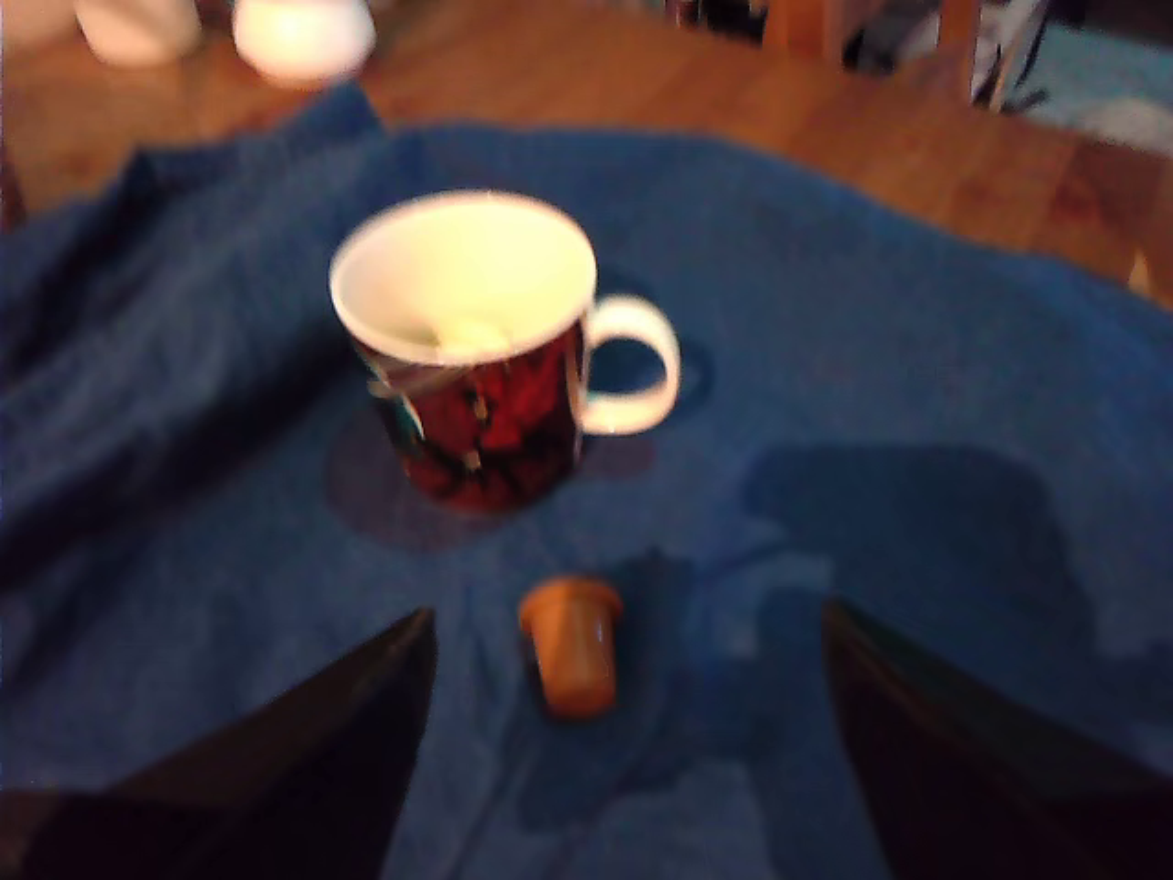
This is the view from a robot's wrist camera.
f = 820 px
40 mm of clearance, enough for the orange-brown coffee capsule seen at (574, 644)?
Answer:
yes
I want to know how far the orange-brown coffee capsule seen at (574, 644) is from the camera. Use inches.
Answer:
9.0 in
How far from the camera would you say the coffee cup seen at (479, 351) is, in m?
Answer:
0.230 m
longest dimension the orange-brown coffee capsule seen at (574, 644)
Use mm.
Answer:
39 mm
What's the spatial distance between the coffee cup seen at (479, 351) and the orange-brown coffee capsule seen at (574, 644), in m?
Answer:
0.086 m
